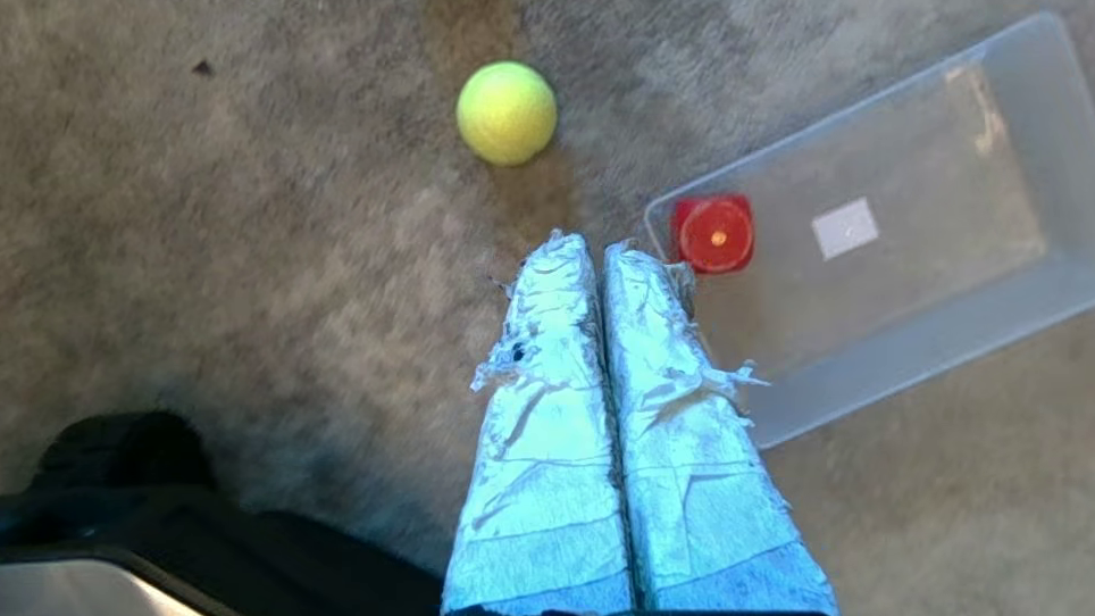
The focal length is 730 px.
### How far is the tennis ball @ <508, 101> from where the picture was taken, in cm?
46.3 cm

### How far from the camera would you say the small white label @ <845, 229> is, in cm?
52.2 cm

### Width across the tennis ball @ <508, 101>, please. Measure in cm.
6.4 cm

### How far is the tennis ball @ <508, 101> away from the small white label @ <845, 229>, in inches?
10.1 in

